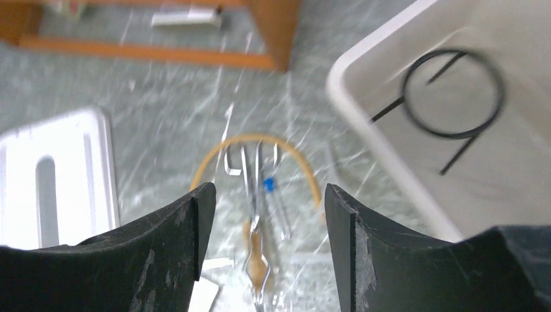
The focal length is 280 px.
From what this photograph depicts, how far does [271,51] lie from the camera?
0.338 m

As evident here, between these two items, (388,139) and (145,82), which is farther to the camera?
(145,82)

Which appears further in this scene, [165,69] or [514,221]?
[165,69]

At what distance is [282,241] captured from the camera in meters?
0.372

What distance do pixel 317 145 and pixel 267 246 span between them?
15.0cm

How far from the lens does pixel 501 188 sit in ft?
1.083

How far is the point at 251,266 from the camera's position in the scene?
14.75 inches

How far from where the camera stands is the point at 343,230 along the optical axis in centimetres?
10.6

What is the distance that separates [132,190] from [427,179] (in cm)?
41.6

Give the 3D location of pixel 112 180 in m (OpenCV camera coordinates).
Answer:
(-0.258, 0.039, 0.430)

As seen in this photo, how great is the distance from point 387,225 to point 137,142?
437 millimetres

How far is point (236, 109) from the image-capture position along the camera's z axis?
0.414 m

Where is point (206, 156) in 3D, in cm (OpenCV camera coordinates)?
(-10.6, 0.3, 40.7)

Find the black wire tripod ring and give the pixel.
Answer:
[453, 94]

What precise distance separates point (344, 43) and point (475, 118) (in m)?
0.196

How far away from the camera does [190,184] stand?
0.409 meters

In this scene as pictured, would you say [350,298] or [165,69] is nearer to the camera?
[350,298]

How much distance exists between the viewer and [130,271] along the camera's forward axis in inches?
2.73
